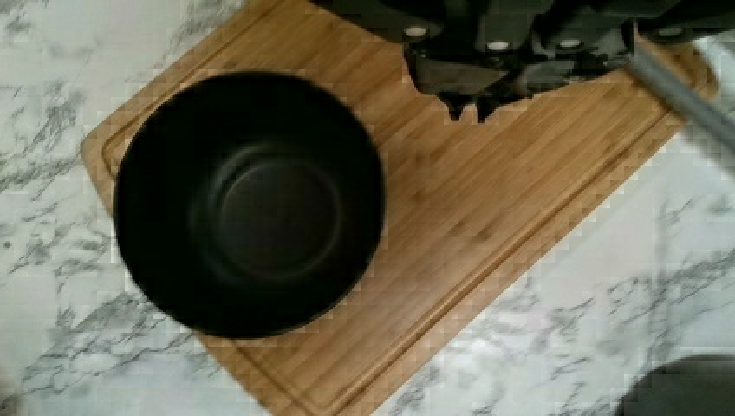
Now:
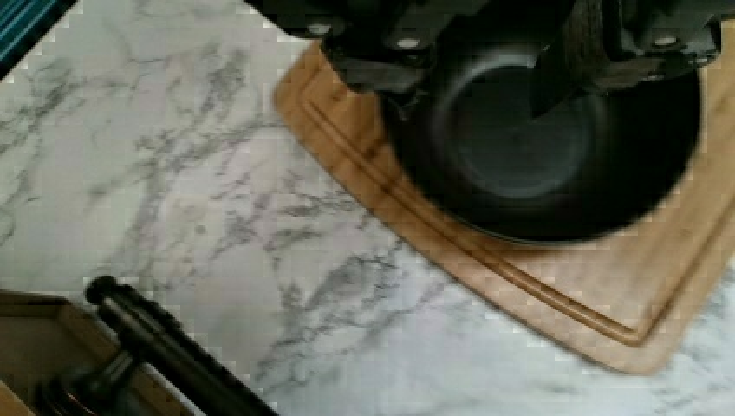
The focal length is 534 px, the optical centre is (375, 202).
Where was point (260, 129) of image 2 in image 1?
[78, 165]
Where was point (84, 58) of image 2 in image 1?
out of view
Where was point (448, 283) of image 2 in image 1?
[193, 334]
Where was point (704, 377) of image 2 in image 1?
out of view
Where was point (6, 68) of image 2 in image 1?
out of view
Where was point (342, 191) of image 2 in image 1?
hidden
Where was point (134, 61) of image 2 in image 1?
out of view
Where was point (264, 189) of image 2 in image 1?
[66, 220]
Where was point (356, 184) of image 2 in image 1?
hidden
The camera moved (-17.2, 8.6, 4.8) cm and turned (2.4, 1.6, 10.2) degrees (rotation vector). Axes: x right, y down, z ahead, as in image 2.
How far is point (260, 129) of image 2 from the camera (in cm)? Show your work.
Match in image 1: (78, 165)
Lens distortion: small
Without the rotation = (78, 165) rotated by (-2.4, -1.6, -10.2) degrees = (58, 242)
Shift in x = 58 - 260 = -202 px
Pixels from centre = 58 - 375 = -317 px
Depth = (focal length * move right - pixels from centre * move ahead) / shift = (534 * (-17.2) - (-317) * 4.8) / (-202) = (-9184.8 - (-1521.6)) / (-202) = -7663.2 / (-202) = 37.9 cm
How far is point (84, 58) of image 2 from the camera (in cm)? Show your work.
Match in image 1: out of view, so can't triangulate
Depth by eye ≈ 40.9 cm
